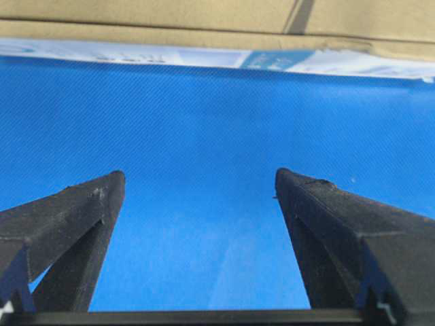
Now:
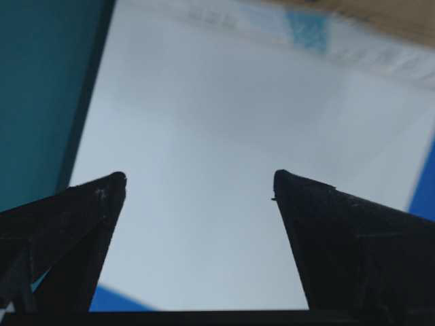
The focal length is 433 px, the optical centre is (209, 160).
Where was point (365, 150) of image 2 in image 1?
out of view
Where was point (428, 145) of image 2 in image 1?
out of view
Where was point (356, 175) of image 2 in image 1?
out of view
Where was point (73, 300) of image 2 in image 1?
on the gripper
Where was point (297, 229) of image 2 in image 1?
on the gripper
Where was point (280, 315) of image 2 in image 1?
on the gripper
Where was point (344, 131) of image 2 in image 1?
out of view
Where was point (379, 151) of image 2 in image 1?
out of view
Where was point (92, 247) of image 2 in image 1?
on the gripper
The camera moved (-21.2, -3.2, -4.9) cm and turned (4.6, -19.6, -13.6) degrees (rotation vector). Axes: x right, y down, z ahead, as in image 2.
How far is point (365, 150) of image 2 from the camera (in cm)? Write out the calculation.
Match in image 1: out of view, so can't triangulate
Estimated depth ≈ 25.1 cm
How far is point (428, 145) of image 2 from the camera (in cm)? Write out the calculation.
Match in image 1: out of view, so can't triangulate
Estimated depth ≈ 24.3 cm
